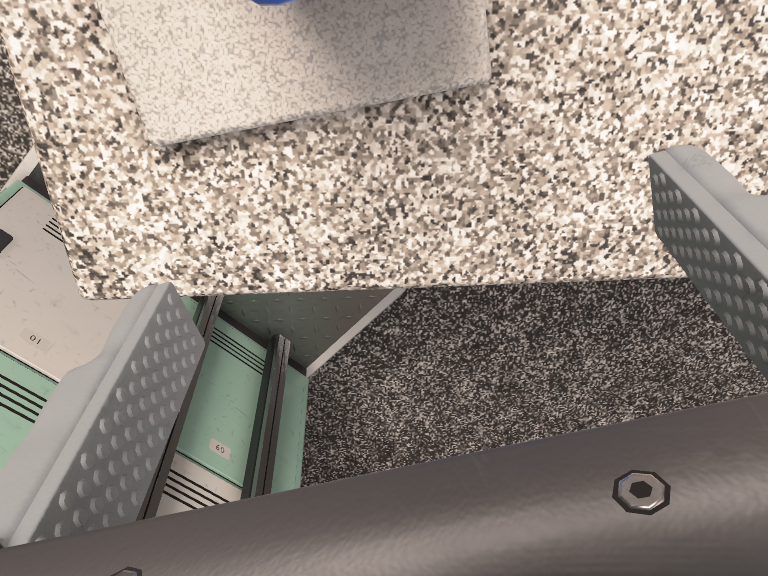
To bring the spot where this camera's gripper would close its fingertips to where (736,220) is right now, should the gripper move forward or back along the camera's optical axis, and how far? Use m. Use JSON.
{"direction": "back", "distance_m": 0.044}

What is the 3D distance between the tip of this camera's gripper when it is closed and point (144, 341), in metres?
0.061

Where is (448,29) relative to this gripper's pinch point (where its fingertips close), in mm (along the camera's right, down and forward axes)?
(29, -131, 196)

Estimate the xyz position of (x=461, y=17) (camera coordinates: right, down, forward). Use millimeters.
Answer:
(41, -143, 346)

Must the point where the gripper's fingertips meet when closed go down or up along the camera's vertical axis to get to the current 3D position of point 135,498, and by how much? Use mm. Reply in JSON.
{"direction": "down", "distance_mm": 46}

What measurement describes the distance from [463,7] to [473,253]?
155 mm

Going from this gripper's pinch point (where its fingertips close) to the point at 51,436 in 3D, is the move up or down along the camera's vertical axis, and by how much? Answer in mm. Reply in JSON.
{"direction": "down", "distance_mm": 33}

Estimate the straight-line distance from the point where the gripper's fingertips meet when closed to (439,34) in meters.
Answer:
0.237

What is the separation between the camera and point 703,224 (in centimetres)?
11.5

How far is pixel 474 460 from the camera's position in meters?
0.065

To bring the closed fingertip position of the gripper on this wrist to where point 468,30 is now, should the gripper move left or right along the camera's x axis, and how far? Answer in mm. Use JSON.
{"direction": "right", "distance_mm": 40}

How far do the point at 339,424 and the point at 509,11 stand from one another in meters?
1.212

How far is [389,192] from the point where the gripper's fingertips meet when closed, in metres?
0.261

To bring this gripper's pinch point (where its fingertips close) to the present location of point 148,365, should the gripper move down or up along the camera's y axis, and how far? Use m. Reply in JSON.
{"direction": "down", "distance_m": 0.023}

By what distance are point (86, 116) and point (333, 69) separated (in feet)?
0.480

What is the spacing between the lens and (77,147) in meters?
0.385

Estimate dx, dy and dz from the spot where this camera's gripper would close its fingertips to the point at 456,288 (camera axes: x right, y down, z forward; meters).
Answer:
(0.138, 0.008, 1.142)

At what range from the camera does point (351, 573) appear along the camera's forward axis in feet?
0.191

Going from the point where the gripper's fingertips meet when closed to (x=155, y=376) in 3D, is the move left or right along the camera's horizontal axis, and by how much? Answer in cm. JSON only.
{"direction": "left", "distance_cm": 5.4}

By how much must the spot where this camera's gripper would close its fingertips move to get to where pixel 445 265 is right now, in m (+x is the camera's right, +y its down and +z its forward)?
(0.036, -0.008, 0.285)
